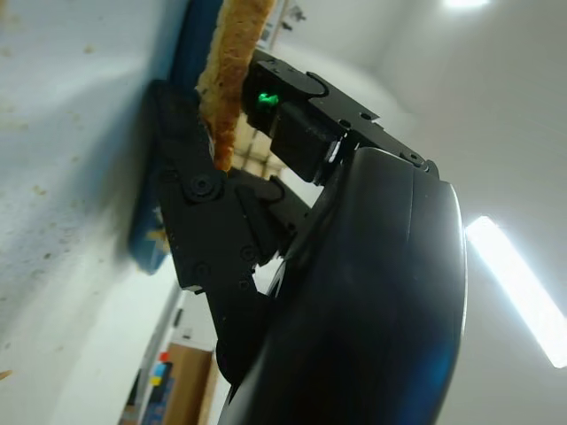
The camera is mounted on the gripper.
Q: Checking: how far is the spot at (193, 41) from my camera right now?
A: 4.0 inches
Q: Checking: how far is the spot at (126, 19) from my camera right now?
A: 2.5 inches
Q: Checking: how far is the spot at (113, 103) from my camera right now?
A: 2.8 inches
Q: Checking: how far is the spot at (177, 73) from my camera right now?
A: 4.2 inches
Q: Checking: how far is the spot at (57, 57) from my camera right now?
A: 1.8 inches
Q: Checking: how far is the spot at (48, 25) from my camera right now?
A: 1.6 inches
